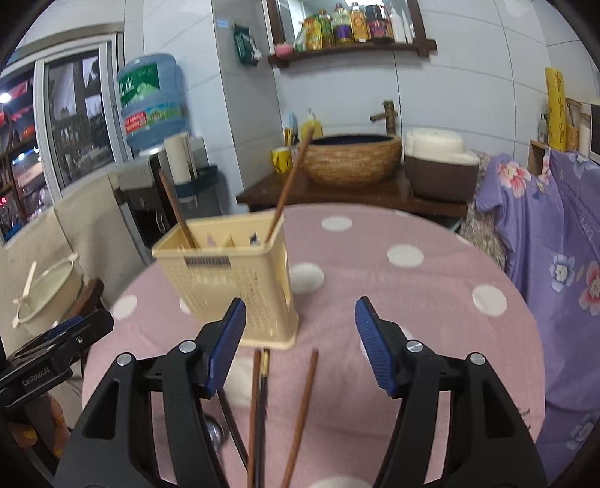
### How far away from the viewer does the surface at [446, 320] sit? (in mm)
258 millimeters

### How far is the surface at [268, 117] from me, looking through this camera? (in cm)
95.6 centimeters

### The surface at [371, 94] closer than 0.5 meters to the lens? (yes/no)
no

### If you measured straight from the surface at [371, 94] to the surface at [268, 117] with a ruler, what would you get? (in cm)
48.3 centimeters

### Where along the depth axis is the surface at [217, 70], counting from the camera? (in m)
0.633 meters

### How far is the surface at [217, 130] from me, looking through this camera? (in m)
0.778 meters

